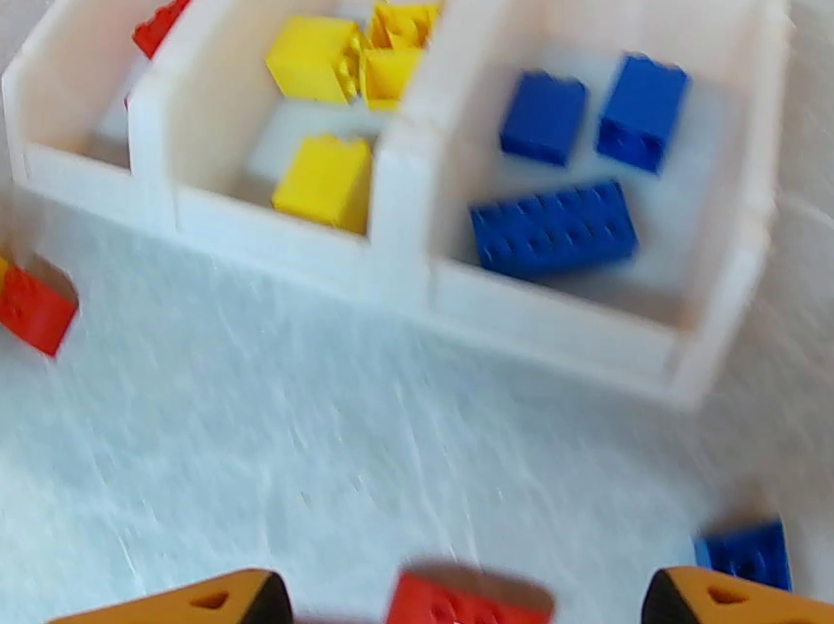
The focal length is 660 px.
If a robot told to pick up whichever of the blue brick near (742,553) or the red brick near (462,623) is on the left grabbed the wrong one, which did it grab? the blue brick
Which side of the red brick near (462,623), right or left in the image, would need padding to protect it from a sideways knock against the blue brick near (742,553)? right
